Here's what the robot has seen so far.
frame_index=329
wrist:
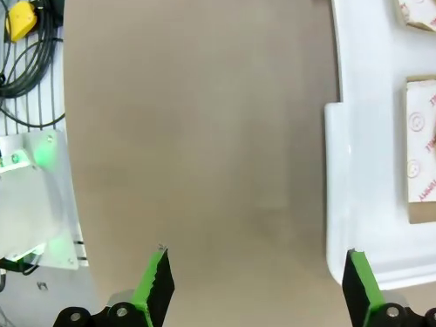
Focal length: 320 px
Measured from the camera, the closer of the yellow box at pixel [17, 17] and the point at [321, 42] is the point at [321, 42].
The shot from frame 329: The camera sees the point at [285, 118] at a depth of 27.6cm.
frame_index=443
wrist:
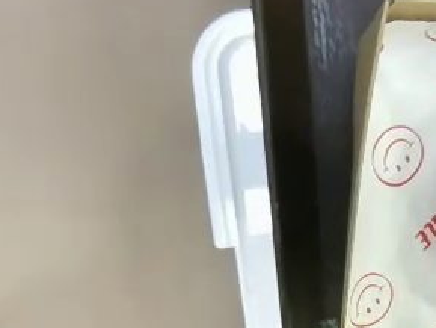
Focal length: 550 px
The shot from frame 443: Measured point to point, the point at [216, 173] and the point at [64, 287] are 18.5cm apart.
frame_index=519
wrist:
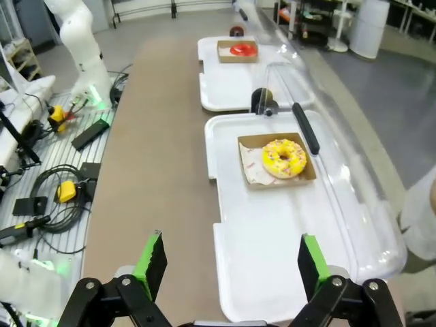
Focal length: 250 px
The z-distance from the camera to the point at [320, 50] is 267.6cm.
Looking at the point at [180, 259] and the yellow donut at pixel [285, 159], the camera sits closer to the point at [180, 259].
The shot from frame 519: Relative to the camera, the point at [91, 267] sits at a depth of 39.7cm.
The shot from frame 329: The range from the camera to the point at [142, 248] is 31.5cm.
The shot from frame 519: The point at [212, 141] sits 54.5cm from the camera.
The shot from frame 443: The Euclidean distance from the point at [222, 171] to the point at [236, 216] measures 3.7cm.
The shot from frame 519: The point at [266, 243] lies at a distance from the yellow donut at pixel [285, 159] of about 19.1cm.
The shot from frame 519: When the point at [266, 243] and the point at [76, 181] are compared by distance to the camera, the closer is the point at [266, 243].
